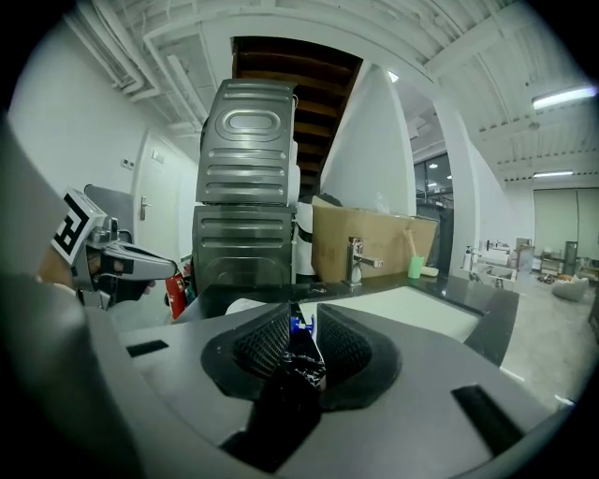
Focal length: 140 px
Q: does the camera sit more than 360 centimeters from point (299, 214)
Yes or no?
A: no
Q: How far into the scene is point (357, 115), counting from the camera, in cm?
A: roughly 124.3 centimeters
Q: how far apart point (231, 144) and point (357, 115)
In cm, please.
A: roughly 147.0 centimeters
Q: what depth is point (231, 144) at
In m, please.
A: roughly 0.617 meters
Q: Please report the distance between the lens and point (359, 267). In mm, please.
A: roughly 472 millimeters
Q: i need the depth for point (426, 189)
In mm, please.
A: roughly 3576 millimeters
